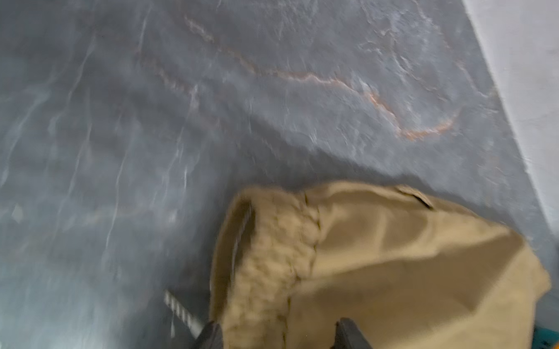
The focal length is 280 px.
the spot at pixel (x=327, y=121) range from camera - 0.178 metres
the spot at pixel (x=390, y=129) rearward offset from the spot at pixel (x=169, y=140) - 0.075 metres
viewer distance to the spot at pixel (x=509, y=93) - 0.289 metres
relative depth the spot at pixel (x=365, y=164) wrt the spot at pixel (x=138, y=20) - 0.082 metres
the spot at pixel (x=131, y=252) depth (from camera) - 0.132 metres
